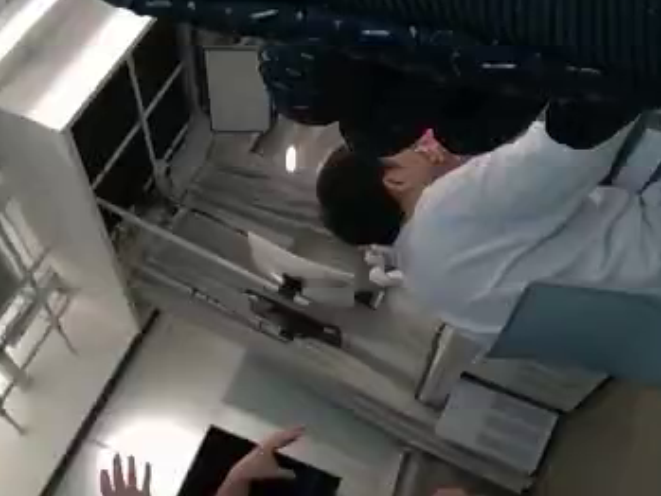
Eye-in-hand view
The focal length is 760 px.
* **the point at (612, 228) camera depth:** 1.3 metres
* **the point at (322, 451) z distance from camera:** 4.3 metres
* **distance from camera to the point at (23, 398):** 4.4 metres
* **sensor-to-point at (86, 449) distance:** 4.3 metres
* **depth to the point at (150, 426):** 4.4 metres
